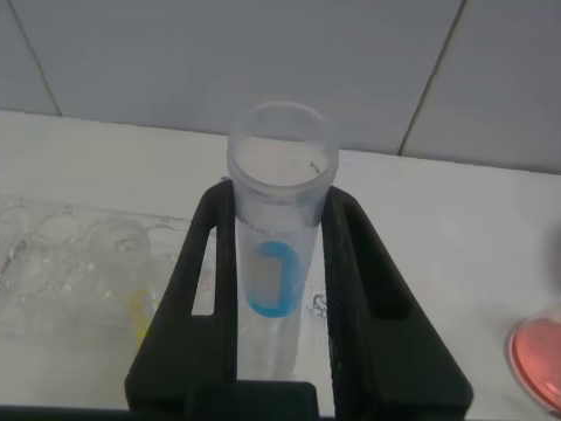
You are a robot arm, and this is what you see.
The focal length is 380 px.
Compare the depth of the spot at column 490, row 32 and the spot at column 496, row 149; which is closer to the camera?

spot at column 490, row 32

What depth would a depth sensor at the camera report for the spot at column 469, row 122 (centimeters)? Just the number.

39.4

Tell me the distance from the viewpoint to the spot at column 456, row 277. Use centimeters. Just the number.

33.7

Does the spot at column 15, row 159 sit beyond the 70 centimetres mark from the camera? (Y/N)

N

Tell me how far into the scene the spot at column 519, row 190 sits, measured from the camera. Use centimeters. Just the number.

41.2

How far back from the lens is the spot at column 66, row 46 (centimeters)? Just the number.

36.3

